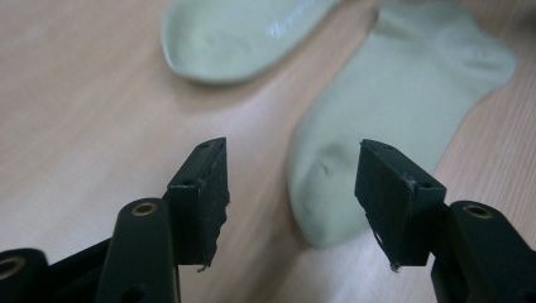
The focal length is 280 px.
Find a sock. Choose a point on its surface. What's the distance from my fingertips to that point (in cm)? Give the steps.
Where the fingertips would meet: at (291, 169), depth ≈ 11.4 cm
Sock: at (429, 65), depth ≈ 18.2 cm
Ahead = object depth − fingertip depth = 18.2 − 11.4 = 6.8 cm
Right of the fingertips ≈ 9.8 cm
Down from the fingertips ≈ -6.5 cm
Total distance = √(ahead² + right² + down²) = √(6.8² + 9.8² + (-6.5)²) = 13.6 cm
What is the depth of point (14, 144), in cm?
14.1
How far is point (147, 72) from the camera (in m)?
0.167
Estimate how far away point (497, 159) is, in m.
0.158
